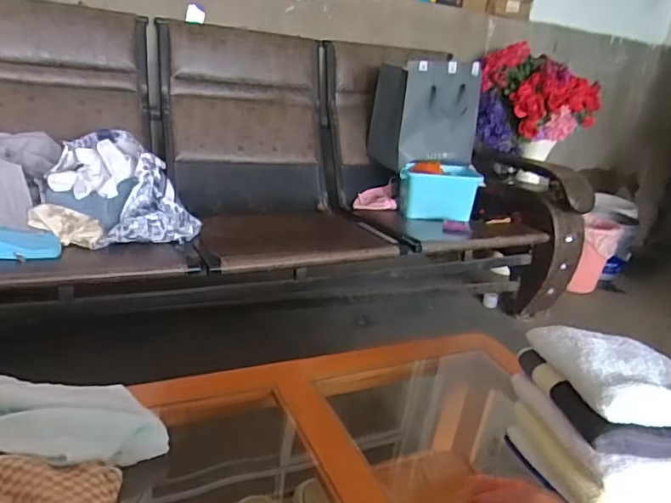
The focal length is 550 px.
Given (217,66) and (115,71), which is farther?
(217,66)

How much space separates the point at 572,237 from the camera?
1.81m

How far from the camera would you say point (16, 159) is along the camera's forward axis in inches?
54.02

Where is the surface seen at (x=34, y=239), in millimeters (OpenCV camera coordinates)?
(-660, -27, 1210)

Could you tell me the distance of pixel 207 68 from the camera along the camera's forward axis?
1744 mm

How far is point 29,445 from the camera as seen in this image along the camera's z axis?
586 millimetres

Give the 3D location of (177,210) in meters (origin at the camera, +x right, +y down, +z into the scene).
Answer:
(-0.401, -0.104, 1.397)

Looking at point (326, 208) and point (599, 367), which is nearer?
point (599, 367)

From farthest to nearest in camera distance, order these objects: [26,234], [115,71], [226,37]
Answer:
[226,37]
[115,71]
[26,234]

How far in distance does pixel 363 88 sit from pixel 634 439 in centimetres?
160.1

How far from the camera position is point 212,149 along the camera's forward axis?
1737mm

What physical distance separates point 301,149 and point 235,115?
242mm

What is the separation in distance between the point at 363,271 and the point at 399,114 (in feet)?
1.75

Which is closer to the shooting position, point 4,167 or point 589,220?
point 4,167

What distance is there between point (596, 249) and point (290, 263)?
1480mm

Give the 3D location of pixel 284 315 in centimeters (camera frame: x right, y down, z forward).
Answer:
(-16.6, 21.0, 181.2)

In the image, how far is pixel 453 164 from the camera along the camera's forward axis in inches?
75.13

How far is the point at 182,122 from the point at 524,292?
127.8 cm

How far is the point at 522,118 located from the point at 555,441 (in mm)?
1693

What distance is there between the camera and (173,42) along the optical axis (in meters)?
1.68

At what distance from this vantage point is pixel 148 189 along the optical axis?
1.32m

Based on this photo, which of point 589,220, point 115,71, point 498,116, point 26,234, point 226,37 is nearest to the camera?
point 26,234

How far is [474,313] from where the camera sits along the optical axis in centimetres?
211.1
